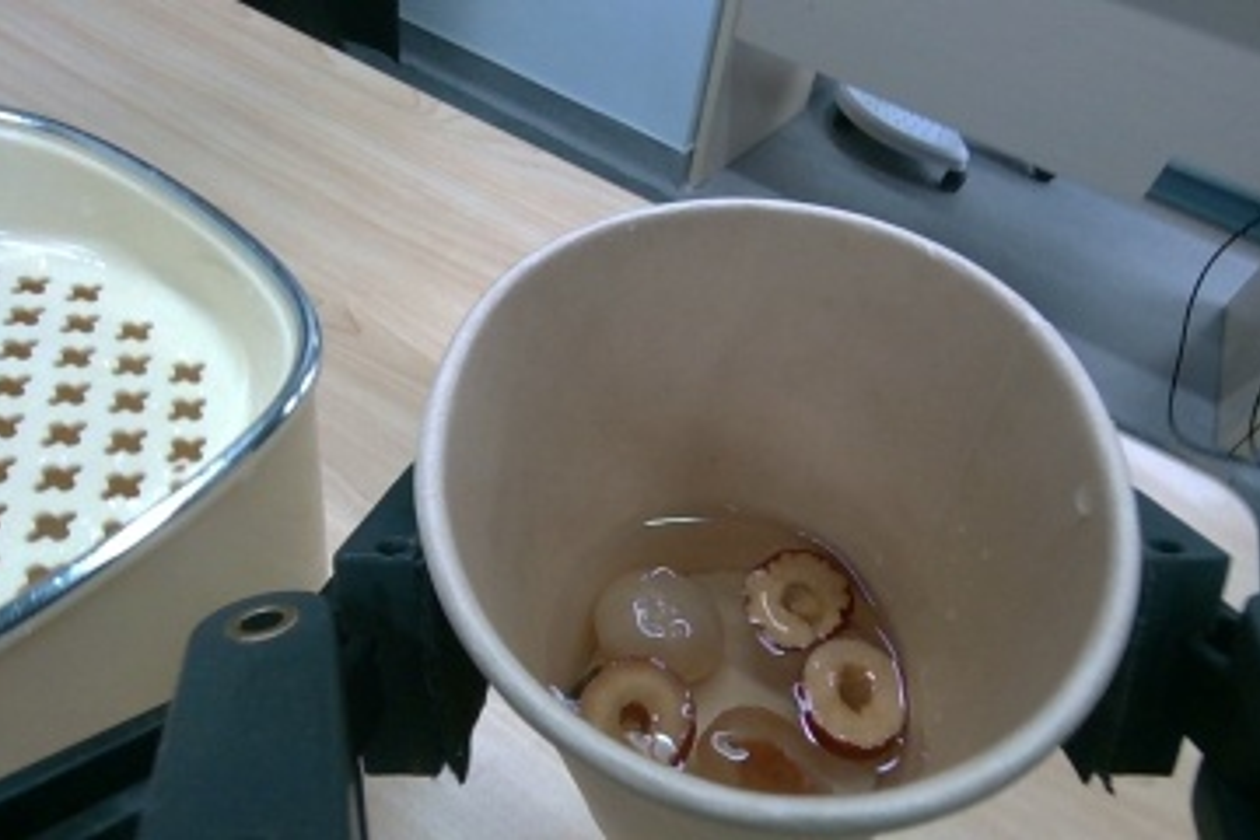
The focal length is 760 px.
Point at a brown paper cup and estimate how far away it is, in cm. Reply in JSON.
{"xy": [778, 435], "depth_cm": 13.0}
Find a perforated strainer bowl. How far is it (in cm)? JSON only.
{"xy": [96, 404], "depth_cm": 15.4}
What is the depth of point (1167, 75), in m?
1.101
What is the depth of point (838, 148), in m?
1.874
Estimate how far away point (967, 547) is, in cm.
9.7
